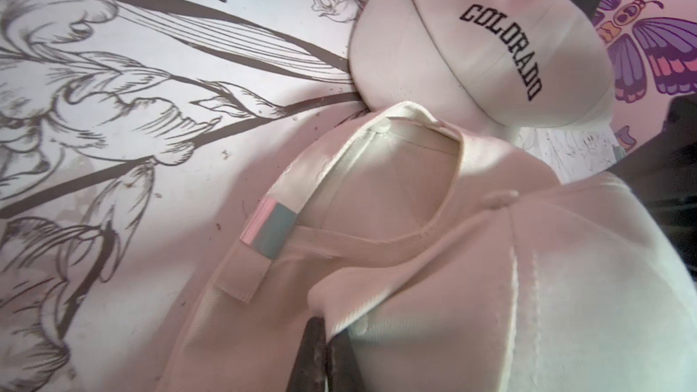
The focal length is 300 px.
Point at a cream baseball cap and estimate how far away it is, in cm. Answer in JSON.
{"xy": [473, 42], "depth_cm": 21.4}
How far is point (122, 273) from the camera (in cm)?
10.7
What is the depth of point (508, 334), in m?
0.08
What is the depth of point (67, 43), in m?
0.12
